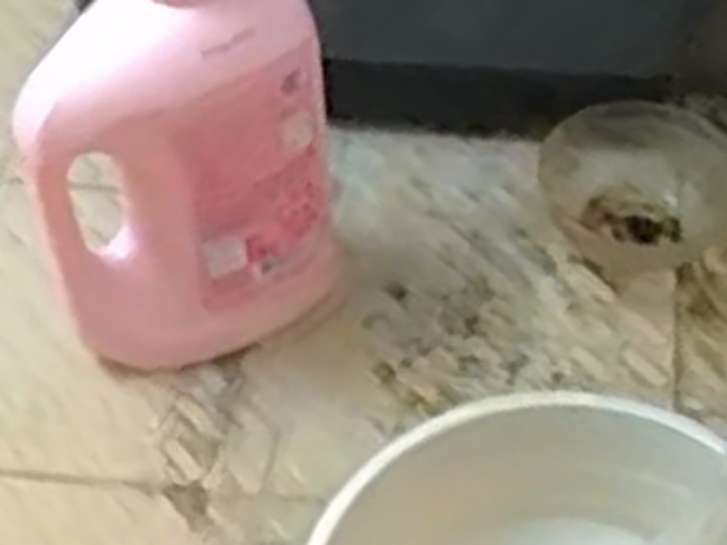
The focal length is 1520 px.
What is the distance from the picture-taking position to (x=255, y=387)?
1.230 m

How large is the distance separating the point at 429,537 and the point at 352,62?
0.417m

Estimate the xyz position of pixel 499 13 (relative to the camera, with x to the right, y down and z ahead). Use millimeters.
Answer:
(115, -220, 1278)

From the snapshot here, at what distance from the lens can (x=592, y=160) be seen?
1310mm

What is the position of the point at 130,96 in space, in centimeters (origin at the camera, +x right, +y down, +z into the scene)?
(-16.4, -12.4, 107.8)

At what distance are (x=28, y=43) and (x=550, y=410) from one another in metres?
0.762

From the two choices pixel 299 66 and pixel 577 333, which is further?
pixel 577 333

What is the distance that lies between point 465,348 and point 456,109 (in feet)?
0.822

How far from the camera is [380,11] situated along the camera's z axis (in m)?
1.270

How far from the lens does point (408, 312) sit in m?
1.261

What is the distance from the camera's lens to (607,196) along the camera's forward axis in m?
1.305

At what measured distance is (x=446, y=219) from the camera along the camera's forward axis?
1331mm

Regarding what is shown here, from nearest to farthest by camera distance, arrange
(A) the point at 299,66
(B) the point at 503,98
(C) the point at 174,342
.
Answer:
(A) the point at 299,66, (C) the point at 174,342, (B) the point at 503,98

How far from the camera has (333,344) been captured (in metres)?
1.240

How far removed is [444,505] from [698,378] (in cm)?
22.2

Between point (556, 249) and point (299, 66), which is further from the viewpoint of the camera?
point (556, 249)

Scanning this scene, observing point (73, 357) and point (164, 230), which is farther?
point (73, 357)

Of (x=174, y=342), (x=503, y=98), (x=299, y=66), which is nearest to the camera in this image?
(x=299, y=66)

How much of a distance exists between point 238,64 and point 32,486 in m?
0.380

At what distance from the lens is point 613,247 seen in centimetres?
125.8

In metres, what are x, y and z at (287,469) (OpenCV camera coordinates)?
(-0.060, 0.155, 1.210)

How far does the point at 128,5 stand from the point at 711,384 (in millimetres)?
528

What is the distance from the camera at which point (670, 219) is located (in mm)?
1262
